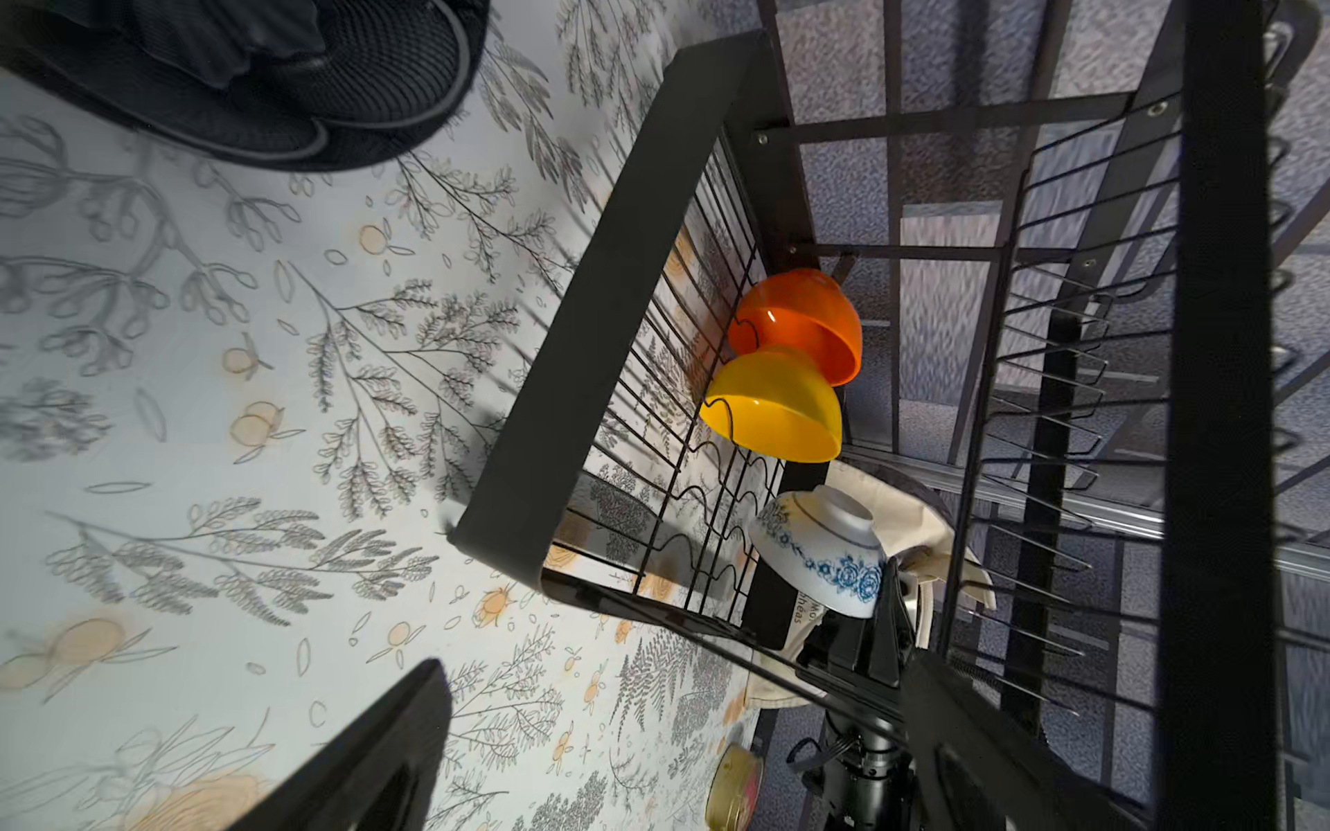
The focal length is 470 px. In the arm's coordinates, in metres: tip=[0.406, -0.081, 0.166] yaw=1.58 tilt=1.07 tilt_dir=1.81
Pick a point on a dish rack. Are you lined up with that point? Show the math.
Dish rack: at (612, 506)
Going straight down, the gripper lands at: (317, 512)
Offset right in the image ≈ 0.160 m
Offset up in the image ≈ -0.064 m
Image right, in the arm's axes = (cos(yaw), sin(yaw)) = (cos(1.58), sin(1.58)) = (-0.009, 1.000)
Image up, in the arm's axes = (-sin(yaw), cos(yaw)) = (-1.000, -0.009)
Move = offset right * image right + offset up * image up = 0.160 * (-0.009, 1.000) + (-0.064) * (-1.000, -0.009) = (0.063, 0.161) m
Target = tip + move = (0.406, -0.081) + (0.063, 0.161) = (0.469, 0.080) m
Distance to move = sqrt(0.063^2 + 0.161^2) = 0.173 m
Lined up (within 0.02 m)? 0.173 >= 0.02, so no
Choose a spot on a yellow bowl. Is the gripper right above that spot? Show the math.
Yellow bowl: at (769, 393)
Going straight down, the gripper lands at: (317, 512)
Offset right in the image ≈ 0.230 m
Offset up in the image ≈ 0.003 m
Image right, in the arm's axes = (cos(yaw), sin(yaw)) = (cos(1.58), sin(1.58)) = (-0.009, 1.000)
Image up, in the arm's axes = (-sin(yaw), cos(yaw)) = (-1.000, -0.009)
Move = offset right * image right + offset up * image up = 0.230 * (-0.009, 1.000) + 0.003 * (-1.000, -0.009) = (-0.005, 0.230) m
Target = tip + move = (0.406, -0.081) + (-0.005, 0.230) = (0.401, 0.149) m
Distance to move = sqrt((-0.005)^2 + 0.230^2) = 0.230 m
Lined up (within 0.02 m)? 0.230 >= 0.02, so no
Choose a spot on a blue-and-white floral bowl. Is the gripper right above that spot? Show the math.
Blue-and-white floral bowl: at (810, 532)
Going straight down, the gripper lands at: (317, 512)
Offset right in the image ≈ 0.243 m
Offset up in the image ≈ -0.092 m
Image right, in the arm's axes = (cos(yaw), sin(yaw)) = (cos(1.58), sin(1.58)) = (-0.009, 1.000)
Image up, in the arm's axes = (-sin(yaw), cos(yaw)) = (-1.000, -0.009)
Move = offset right * image right + offset up * image up = 0.243 * (-0.009, 1.000) + (-0.092) * (-1.000, -0.009) = (0.090, 0.244) m
Target = tip + move = (0.406, -0.081) + (0.090, 0.244) = (0.496, 0.163) m
Distance to move = sqrt(0.090^2 + 0.244^2) = 0.260 m
Lined up (within 0.02 m)? 0.260 >= 0.02, so no
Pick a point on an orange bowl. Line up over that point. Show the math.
Orange bowl: at (796, 309)
Going straight down, the gripper lands at: (317, 512)
Offset right in the image ≈ 0.270 m
Offset up in the image ≈ 0.053 m
Image right, in the arm's axes = (cos(yaw), sin(yaw)) = (cos(1.58), sin(1.58)) = (-0.009, 1.000)
Image up, in the arm's axes = (-sin(yaw), cos(yaw)) = (-1.000, -0.009)
Move = offset right * image right + offset up * image up = 0.270 * (-0.009, 1.000) + 0.053 * (-1.000, -0.009) = (-0.055, 0.270) m
Target = tip + move = (0.406, -0.081) + (-0.055, 0.270) = (0.351, 0.189) m
Distance to move = sqrt((-0.055)^2 + 0.270^2) = 0.276 m
Lined up already (within 0.02 m)? 0.276 >= 0.02, so no
